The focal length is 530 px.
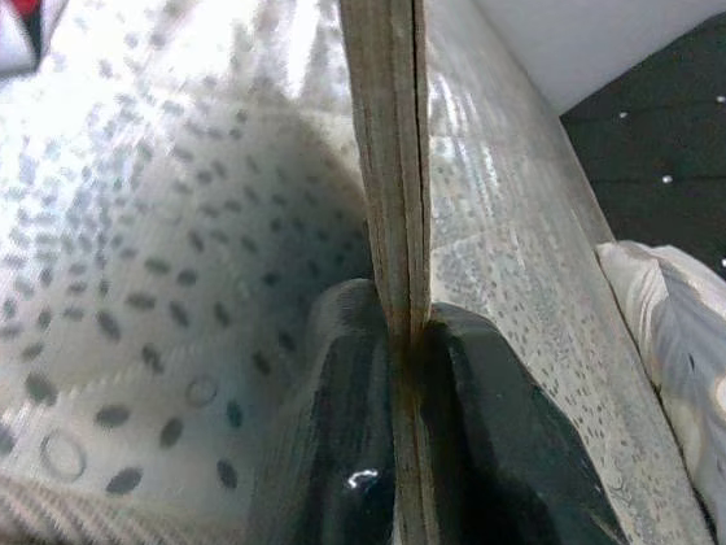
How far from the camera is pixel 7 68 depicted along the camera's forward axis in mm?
129

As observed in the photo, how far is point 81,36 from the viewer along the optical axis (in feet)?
0.512

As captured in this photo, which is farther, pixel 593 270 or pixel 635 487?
pixel 593 270

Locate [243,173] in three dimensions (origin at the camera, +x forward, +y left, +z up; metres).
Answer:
(0.184, 0.042, 0.035)

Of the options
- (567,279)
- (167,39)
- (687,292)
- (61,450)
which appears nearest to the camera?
(61,450)

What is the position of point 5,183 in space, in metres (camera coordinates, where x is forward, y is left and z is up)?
(0.117, 0.080, 0.020)

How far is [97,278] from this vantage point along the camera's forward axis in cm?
12.3

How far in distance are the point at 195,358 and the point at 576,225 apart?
0.687 m

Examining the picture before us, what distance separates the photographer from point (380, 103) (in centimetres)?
7.5

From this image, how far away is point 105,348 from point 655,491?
0.444 meters

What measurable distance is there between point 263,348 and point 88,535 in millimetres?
66

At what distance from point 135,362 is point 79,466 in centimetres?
2.6

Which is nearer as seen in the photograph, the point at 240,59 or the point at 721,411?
the point at 240,59

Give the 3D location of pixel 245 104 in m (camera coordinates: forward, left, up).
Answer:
(0.208, 0.047, 0.067)

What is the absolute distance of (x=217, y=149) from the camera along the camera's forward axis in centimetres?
18.0

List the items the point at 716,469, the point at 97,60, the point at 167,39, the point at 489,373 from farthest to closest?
the point at 716,469 → the point at 167,39 → the point at 97,60 → the point at 489,373

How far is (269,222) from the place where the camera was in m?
0.181

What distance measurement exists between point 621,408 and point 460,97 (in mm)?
325

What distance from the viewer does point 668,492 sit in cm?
44.0

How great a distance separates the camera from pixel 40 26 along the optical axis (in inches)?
5.61

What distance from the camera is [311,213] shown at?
0.670 ft

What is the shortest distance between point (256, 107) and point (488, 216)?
9.11 inches
